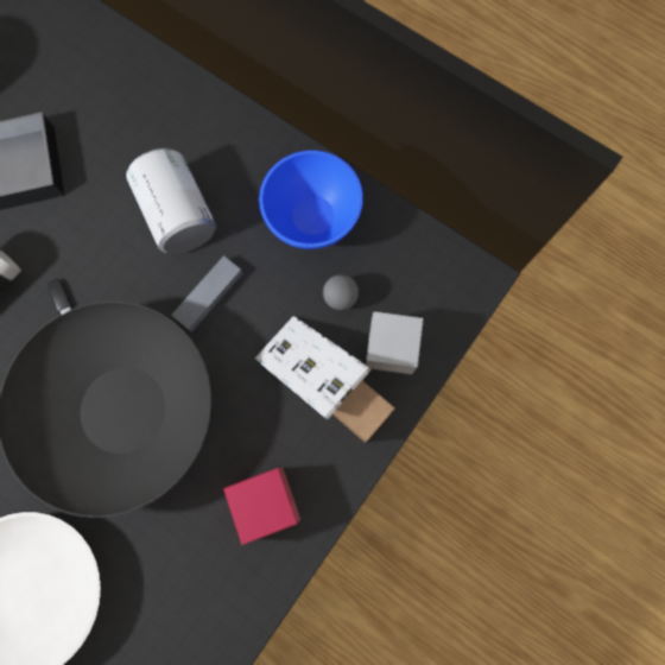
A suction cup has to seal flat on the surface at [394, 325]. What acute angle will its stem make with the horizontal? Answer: roughly 90°
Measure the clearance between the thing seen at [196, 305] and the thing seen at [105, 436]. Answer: roughly 2.9 centimetres
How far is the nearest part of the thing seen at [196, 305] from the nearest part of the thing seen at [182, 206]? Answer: roughly 3.0 centimetres
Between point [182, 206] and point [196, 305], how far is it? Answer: roughly 12.1 centimetres
